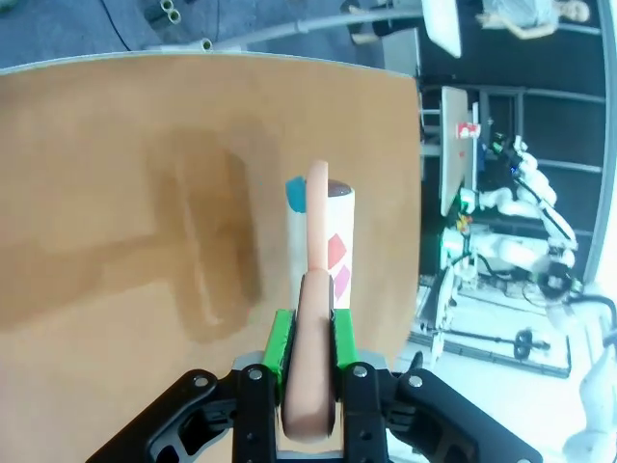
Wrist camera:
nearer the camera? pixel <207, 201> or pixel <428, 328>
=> Pixel <207, 201>
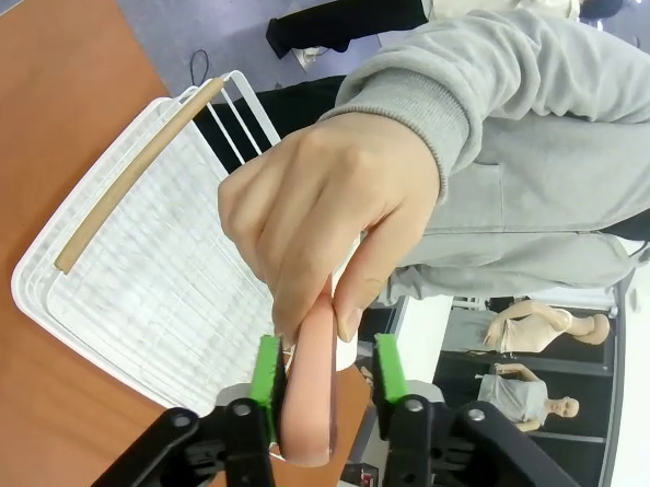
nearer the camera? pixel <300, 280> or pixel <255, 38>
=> Pixel <300, 280>
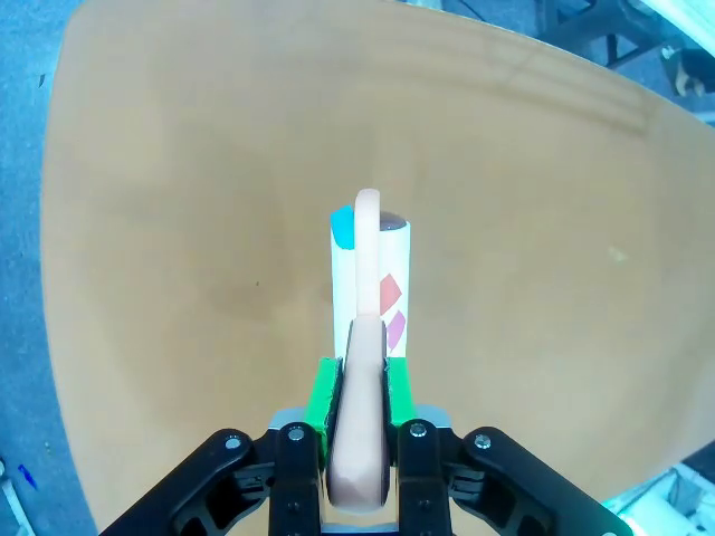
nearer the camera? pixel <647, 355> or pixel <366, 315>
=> Pixel <366, 315>
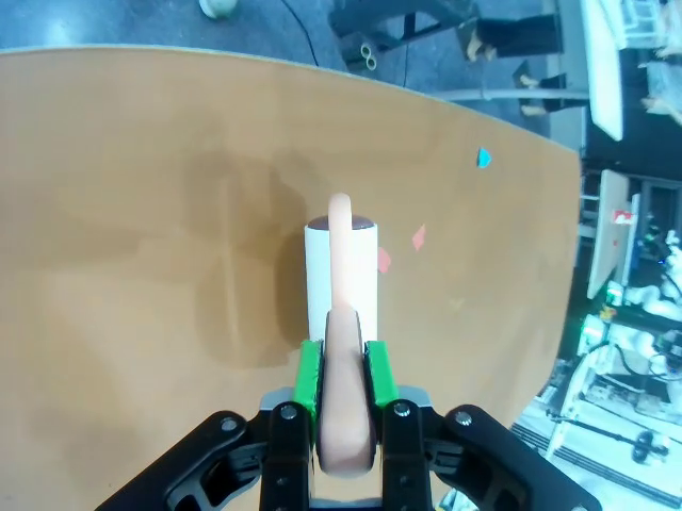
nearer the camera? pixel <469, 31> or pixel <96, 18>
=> Pixel <96, 18>
